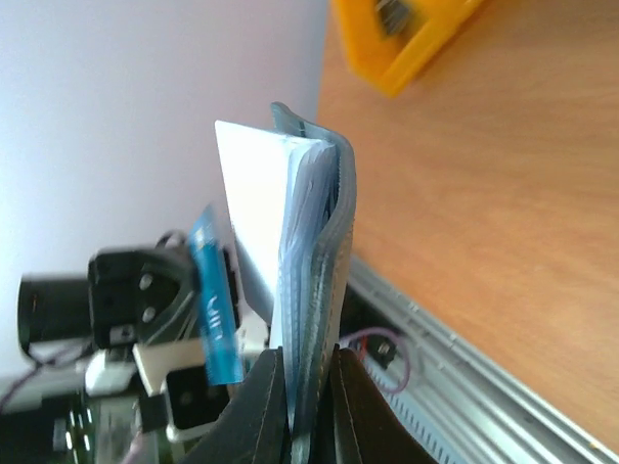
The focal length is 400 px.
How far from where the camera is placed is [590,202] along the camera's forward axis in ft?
1.043

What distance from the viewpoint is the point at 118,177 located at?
71.4 cm

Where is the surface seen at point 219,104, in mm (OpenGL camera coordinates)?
(-168, 238, -744)

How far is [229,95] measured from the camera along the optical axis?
0.747 metres

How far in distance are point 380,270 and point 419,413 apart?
0.638 ft

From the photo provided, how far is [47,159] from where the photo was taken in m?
0.660

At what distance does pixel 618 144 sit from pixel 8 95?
30.70 inches

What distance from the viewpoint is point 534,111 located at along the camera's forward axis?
35.7cm

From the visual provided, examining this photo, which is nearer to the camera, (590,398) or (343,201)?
(343,201)

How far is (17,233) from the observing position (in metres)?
0.681

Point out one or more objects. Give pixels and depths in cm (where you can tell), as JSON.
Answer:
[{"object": "card holder", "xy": [320, 239]}, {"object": "blue card", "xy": [212, 303], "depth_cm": 20.9}]

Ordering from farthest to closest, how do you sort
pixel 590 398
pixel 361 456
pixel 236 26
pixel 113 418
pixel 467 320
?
pixel 113 418, pixel 236 26, pixel 467 320, pixel 590 398, pixel 361 456

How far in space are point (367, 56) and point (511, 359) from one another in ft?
1.240

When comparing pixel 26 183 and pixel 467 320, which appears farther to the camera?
pixel 26 183

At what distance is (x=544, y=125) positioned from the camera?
34.9cm

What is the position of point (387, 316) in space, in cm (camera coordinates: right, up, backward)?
(11.0, -12.0, -57.4)

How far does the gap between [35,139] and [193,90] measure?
0.272 m

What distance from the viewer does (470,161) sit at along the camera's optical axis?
42.7 centimetres
